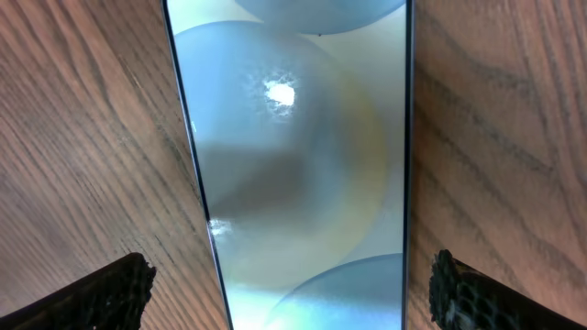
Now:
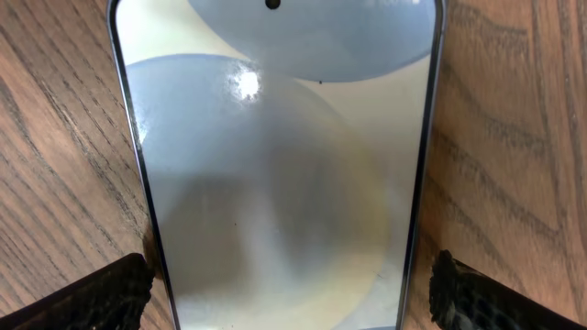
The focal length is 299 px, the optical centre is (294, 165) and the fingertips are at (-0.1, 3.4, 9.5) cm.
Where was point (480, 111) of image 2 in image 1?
[466, 56]
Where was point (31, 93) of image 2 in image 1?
[112, 65]
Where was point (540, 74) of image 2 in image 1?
[517, 21]
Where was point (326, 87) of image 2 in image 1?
[324, 38]
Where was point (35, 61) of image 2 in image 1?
[115, 39]
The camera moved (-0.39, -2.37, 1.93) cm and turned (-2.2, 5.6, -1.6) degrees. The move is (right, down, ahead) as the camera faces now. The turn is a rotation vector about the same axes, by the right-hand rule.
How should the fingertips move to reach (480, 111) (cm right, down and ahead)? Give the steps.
In image 1: (466, 56)
Lens distortion: small
With the camera's turn undone = (466, 56) rotated by (2.2, -5.6, 1.6) degrees = (434, 53)
Shift in y = 53 − 111 = -58 px
Pixels from centre = 53 − 165 = -112 px
Depth = (focal length × move down − pixels from centre × move ahead) ÷ shift = (299 × (-2.37) − (-112) × 1.93) ÷ (-58) = (-708.63 − (-216.16)) ÷ (-58) = -492.47 ÷ (-58) = 8.5 cm
Right of the camera = (x − centre x) × depth ÷ focal length = (480 − 294) × 8.5 ÷ 299 = 5.3 cm
Down from the camera = (y − centre y) × depth ÷ focal length = (111 − 165) × 8.5 ÷ 299 = -1.5 cm
From the fingertips = (right, down, depth) − fingertips = (5.3, -1.5, 8.5) − (-0.1, 3.4, 9.5) = (5.4, -4.9, -1.0) cm
If I closed now, would that point be between the fingertips? no
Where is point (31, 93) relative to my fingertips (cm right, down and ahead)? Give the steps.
In image 1: (112, 65)
Lens distortion: small
With the camera's turn undone = (112, 65) rotated by (2.2, -5.6, 1.6) degrees = (69, 39)
Shift in y = 39 − 93 = -54 px
Pixels from centre = 39 − 165 = -126 px
Depth = (focal length × move down − pixels from centre × move ahead) ÷ shift = (299 × (-2.37) − (-126) × 1.93) ÷ (-54) = (-708.63 − (-243.18)) ÷ (-54) = -465.45 ÷ (-54) = 8.6 cm
Right of the camera = (x − centre x) × depth ÷ focal length = (31 − 294) × 8.6 ÷ 299 = -7.6 cm
Down from the camera = (y − centre y) × depth ÷ focal length = (93 − 165) × 8.6 ÷ 299 = -2.1 cm
From the fingertips = (right, down, depth) − fingertips = (-7.6, -2.1, 8.6) − (-0.1, 3.4, 9.5) = (-7.5, -5.5, -0.9) cm
If I closed now, would that point be between the fingertips? no
